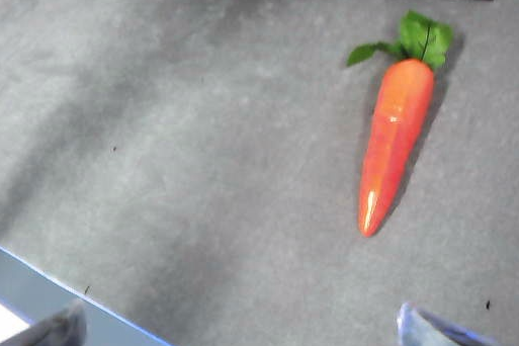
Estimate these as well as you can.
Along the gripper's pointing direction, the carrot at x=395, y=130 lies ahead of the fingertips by 0.237 meters.
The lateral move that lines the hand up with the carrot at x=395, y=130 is 0.114 meters to the right.
